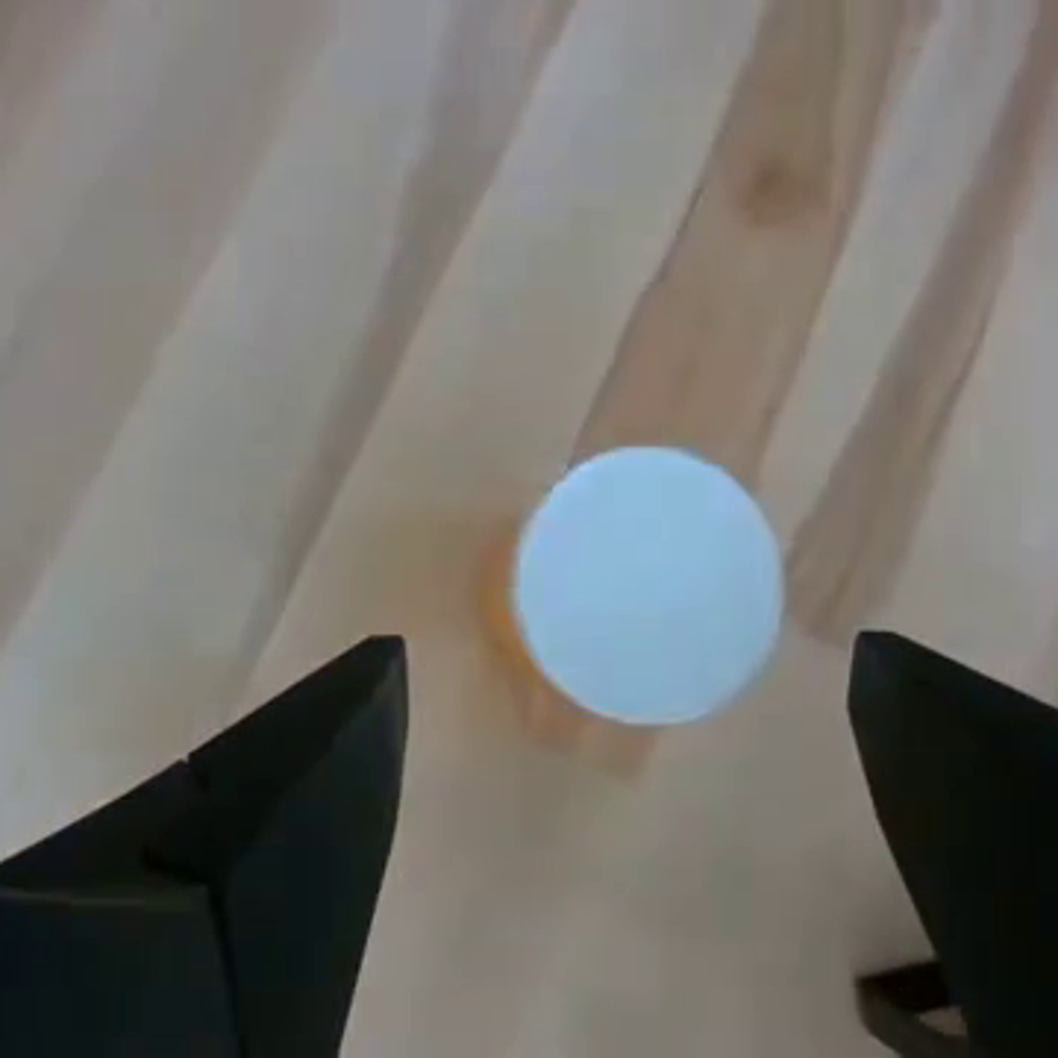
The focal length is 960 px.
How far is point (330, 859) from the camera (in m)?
0.08
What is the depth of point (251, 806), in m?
0.07
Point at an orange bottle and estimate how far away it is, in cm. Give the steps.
Position in the image: (650, 589)
Edges: (646, 448), (646, 724)
Span in the image = 724 - 448 = 276 px
Physical span ≈ 4.2 cm
Distance from the camera = focal length · physical span / span in the image = 960 · 4.2 / 276 = 14.6 cm
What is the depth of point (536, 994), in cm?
20.1
